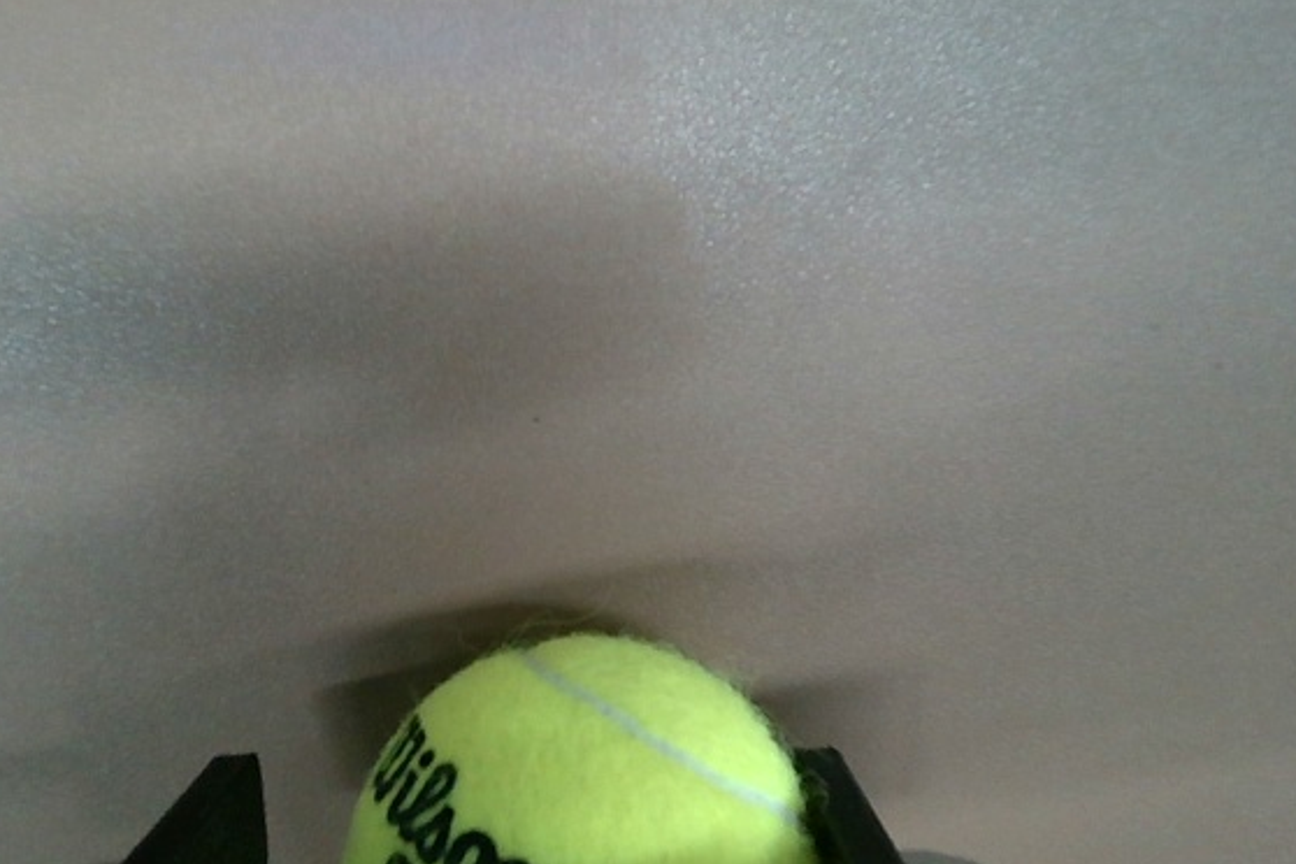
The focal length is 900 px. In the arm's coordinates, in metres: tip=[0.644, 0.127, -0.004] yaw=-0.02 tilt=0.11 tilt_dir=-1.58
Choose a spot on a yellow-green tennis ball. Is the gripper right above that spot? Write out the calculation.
Yellow-green tennis ball: pixel (574, 825)
Going straight down, the gripper lands at: (529, 767)
Error right in the picture ≈ 0.010 m
Error up in the picture ≈ 0.024 m (measured parallel to the ground, though from here the point appears below the landing spot)
Picture right, in the arm's axes = (cos(yaw), sin(yaw)) = (cos(-0.02), sin(-0.02)) = (1.000, -0.020)
Picture up, in the arm's axes = (-sin(yaw), cos(yaw)) = (0.020, 1.000)
Move = error right × picture right + error up × picture up = 0.010 × (1.000, -0.020) + 0.024 × (0.020, 1.000) = (0.010, 0.024) m
Goal = tip + move = (0.644, 0.127) + (0.010, 0.024) = (0.654, 0.151) m
Length of the move = √(0.010² + 0.024²) = 0.026 m
Lined up (within 0.02 m)? 0.026 ≥ 0.02, so no
